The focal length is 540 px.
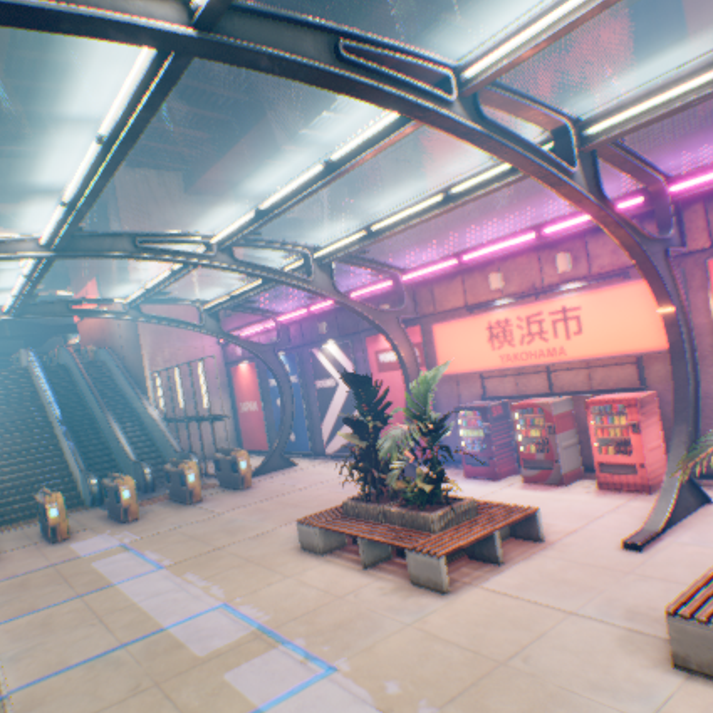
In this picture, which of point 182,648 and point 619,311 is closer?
point 182,648

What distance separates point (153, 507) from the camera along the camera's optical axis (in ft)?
56.3

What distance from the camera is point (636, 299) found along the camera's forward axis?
12.2 metres

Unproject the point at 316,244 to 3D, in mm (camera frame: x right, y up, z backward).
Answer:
(-2819, 7372, -35943)

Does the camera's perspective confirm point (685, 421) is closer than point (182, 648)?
No

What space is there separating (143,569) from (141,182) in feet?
70.0

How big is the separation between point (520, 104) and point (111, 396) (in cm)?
2436

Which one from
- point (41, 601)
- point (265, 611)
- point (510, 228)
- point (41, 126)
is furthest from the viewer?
point (41, 126)

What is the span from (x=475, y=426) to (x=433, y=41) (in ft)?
50.0

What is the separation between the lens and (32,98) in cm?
1997

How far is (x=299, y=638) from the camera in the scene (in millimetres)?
7174

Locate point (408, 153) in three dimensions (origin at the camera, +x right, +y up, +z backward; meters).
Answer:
(4.39, 17.89, -49.10)

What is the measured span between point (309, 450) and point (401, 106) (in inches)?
700

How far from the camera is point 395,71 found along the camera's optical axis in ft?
21.7

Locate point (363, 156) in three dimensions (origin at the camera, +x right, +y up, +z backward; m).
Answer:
(0.07, 3.08, -8.52)

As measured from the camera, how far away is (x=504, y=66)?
660cm

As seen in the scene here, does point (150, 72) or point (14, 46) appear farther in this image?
point (14, 46)

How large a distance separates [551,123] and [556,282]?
19.1 ft

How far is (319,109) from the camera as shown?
71.1 feet

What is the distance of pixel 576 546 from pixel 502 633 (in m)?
3.18

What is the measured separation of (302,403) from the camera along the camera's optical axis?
22.7 metres

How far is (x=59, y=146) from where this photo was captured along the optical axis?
23732 mm

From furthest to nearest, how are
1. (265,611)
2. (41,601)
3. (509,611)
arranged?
1. (41,601)
2. (265,611)
3. (509,611)
